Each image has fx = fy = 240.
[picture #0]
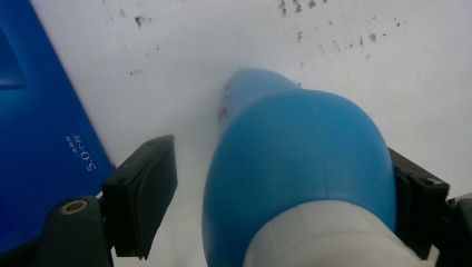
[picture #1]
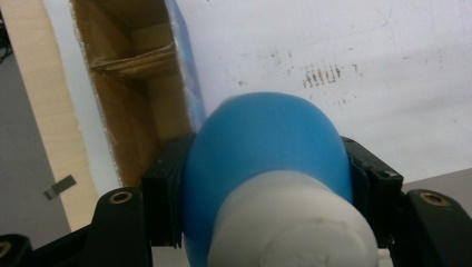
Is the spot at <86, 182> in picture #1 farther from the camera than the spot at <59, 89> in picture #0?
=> Yes.
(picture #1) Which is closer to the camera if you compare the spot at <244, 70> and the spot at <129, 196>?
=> The spot at <129, 196>.
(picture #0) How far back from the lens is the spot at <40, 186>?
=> Around 14.9 cm.
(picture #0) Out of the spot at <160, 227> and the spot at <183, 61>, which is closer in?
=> The spot at <183, 61>.
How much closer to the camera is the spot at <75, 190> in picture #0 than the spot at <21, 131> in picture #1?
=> 91.0 cm.
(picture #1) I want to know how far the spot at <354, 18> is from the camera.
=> Around 43.7 cm.
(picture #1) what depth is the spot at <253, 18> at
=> Around 43.0 cm.
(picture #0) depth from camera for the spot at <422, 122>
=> Around 22.6 cm.
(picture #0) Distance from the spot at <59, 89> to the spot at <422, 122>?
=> Around 31.8 cm.
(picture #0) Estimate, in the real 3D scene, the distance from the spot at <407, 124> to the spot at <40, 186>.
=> Around 29.7 cm.
